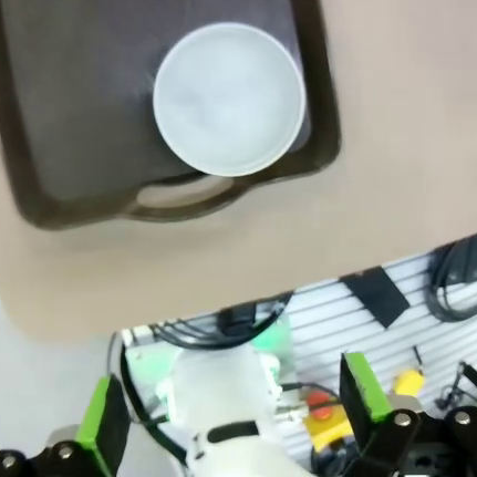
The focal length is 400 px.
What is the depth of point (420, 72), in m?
0.346
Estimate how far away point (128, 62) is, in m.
0.303
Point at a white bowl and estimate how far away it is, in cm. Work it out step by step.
Position in the image: (229, 100)
Edge pixels: (229, 23), (229, 176)
Size in pixels = 176 - 23 = 153 px
Real size ≈ 12.7 cm
Distance from the camera = focal length · real size / size in pixels = 400 · 12.7 / 153 = 33.2 cm
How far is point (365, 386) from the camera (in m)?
0.104
